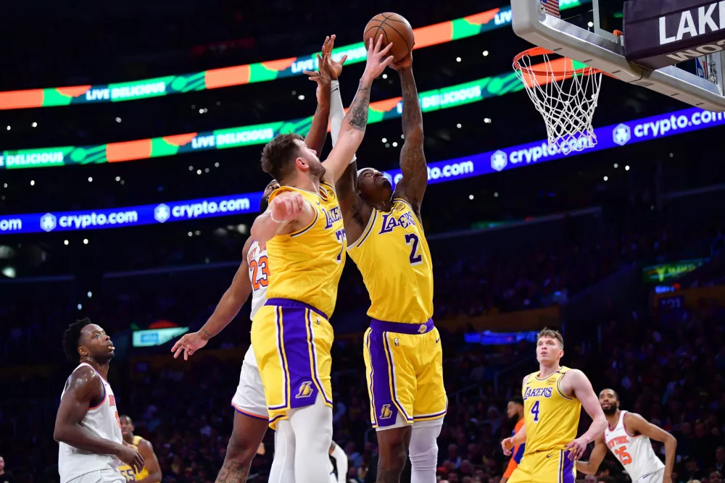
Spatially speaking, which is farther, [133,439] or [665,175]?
[665,175]

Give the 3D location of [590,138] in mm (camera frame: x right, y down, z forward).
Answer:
(2109, -952, 7488)

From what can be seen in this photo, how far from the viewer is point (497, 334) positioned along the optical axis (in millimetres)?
19375

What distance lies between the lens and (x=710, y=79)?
6.38 meters

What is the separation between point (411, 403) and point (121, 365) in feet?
69.8

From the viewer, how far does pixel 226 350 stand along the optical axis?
22844mm

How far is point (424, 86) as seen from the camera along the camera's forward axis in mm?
24125

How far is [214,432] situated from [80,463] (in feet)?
43.1

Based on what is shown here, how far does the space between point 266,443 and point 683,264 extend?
32.6 ft

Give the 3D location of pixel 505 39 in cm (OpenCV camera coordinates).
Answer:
(409, -578, 2314)

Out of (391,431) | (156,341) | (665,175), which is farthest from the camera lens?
(156,341)

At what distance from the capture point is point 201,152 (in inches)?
1036

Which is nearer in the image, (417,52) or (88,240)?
(417,52)

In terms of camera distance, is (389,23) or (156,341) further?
(156,341)

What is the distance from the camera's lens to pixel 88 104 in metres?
26.5

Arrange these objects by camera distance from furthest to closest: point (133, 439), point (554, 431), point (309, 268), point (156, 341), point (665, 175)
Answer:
point (156, 341) → point (665, 175) → point (133, 439) → point (554, 431) → point (309, 268)

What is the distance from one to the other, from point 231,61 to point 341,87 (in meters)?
4.72

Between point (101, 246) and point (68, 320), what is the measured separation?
4.13 metres

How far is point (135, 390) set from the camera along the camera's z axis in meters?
21.9

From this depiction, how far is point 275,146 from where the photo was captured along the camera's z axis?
163 inches

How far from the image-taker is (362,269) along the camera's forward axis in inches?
212

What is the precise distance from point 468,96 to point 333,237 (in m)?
18.1

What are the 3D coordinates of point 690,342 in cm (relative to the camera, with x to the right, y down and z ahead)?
(595, 184, 1469)
